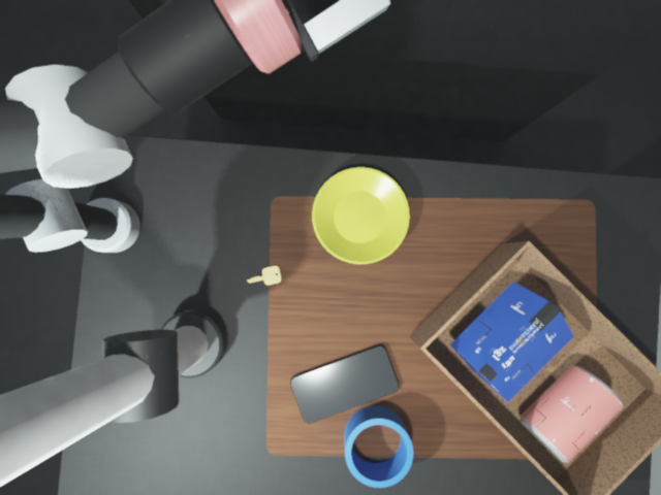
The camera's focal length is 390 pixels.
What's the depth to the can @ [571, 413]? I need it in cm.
Maybe 50.2 centimetres.
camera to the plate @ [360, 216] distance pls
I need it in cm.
It's about 58.2 centimetres away.
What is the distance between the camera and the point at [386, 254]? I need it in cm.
I'd say 56.1 centimetres.
